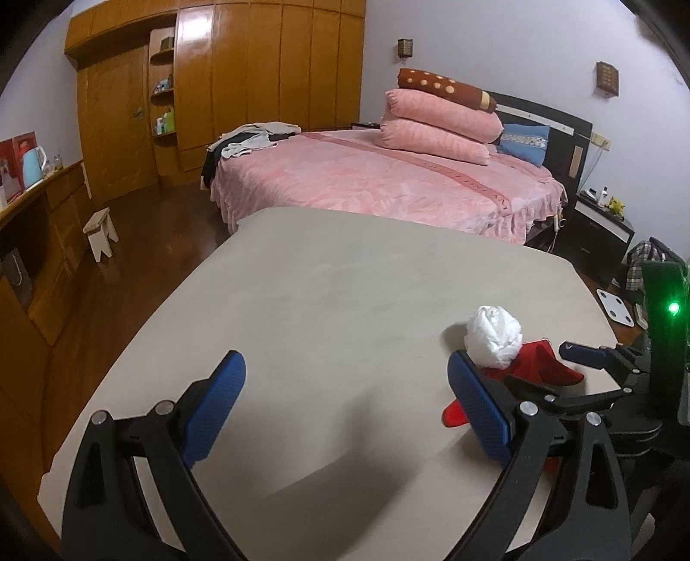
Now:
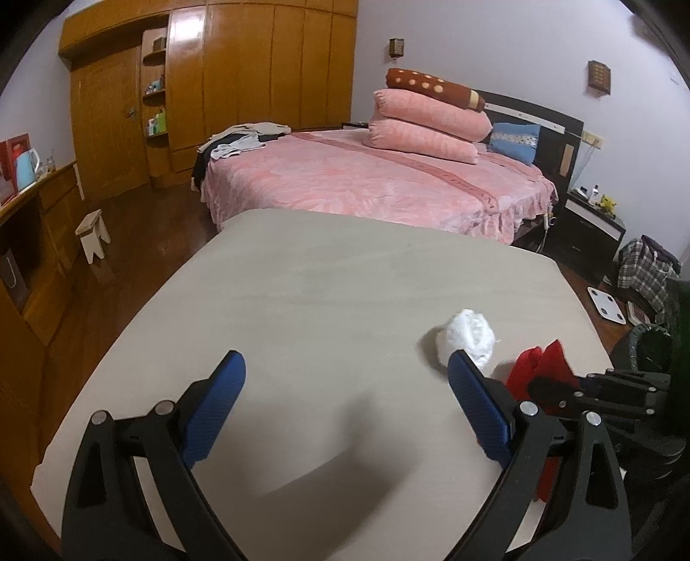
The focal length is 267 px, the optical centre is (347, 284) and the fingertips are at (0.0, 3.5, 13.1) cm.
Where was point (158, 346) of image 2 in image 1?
[171, 350]
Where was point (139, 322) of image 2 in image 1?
[152, 325]
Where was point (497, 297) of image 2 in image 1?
[511, 298]
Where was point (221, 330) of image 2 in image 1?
[230, 331]
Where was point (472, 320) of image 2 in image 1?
[494, 316]
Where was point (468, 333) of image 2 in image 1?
[492, 328]
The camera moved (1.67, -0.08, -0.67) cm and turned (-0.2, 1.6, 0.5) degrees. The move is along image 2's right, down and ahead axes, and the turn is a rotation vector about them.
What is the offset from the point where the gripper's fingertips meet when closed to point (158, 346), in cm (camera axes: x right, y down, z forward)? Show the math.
In image 1: (171, 350)
Lens distortion: too large to triangulate
Depth by eye ≈ 20.2 cm
Right of the camera ≈ -18.0 cm
Down from the camera ≈ 5.9 cm
Offset = (right, down, depth) − fingertips = (-18.0, 5.9, 20.2) − (0.0, 3.5, 13.1) = (-18.0, 2.4, 7.1) cm
Between the fingers? no
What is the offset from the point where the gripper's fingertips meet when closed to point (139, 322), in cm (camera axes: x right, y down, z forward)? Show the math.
In image 1: (152, 325)
Lens distortion: too large to triangulate
Depth by eye ≈ 22.1 cm
Right of the camera ≈ -22.4 cm
Down from the camera ≈ 4.1 cm
Offset = (right, down, depth) − fingertips = (-22.4, 4.1, 22.1) − (0.0, 3.5, 13.1) = (-22.4, 0.6, 9.0) cm
Between the fingers? no
